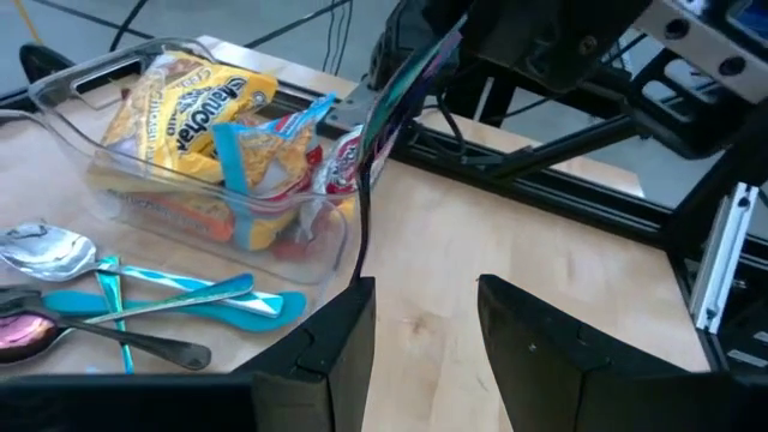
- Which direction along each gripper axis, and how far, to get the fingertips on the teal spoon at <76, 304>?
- left: 22.7 cm, down: 9.1 cm and forward: 13.5 cm
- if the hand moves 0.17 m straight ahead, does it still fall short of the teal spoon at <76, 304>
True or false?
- false
